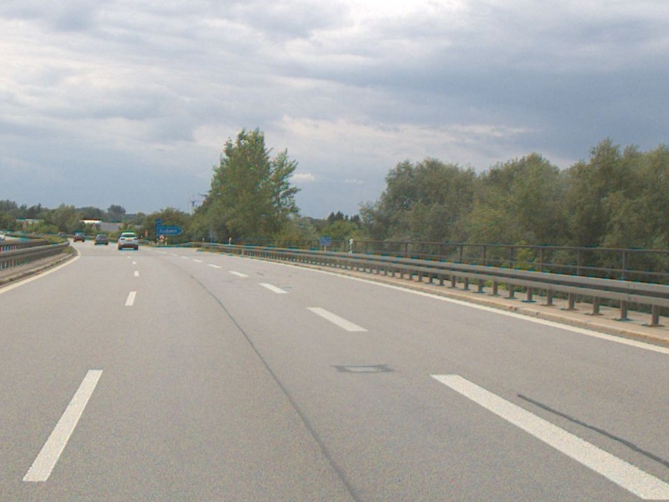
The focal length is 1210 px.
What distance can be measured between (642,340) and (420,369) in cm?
494

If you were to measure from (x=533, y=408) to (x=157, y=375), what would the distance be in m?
4.19

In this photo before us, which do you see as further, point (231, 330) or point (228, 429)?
point (231, 330)

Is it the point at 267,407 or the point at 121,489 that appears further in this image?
the point at 267,407

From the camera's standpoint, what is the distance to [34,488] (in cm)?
714

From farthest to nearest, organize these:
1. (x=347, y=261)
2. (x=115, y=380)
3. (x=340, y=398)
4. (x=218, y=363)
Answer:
(x=347, y=261) → (x=218, y=363) → (x=115, y=380) → (x=340, y=398)

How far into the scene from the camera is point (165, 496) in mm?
7004

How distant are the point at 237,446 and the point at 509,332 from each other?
1062 cm

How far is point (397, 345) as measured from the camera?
16719 millimetres

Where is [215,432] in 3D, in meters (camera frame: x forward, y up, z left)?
(9.36, -1.34, 0.92)

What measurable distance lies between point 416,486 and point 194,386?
491 cm

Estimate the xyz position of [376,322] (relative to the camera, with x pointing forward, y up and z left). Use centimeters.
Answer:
(2099, -117, -71)

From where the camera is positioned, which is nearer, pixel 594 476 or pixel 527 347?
pixel 594 476

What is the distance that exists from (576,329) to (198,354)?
689 centimetres

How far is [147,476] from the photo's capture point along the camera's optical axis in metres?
7.64

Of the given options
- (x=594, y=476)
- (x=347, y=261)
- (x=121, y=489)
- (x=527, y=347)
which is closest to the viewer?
(x=121, y=489)

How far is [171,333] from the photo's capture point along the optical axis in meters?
18.7

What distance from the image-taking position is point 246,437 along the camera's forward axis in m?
9.15

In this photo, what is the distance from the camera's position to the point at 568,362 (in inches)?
576

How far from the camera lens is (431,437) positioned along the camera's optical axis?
30.5 ft

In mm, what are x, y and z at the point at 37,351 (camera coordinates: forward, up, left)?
(15629, -1260, 3899)

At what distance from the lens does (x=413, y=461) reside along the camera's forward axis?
27.4 ft

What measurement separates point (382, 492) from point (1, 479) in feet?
7.79
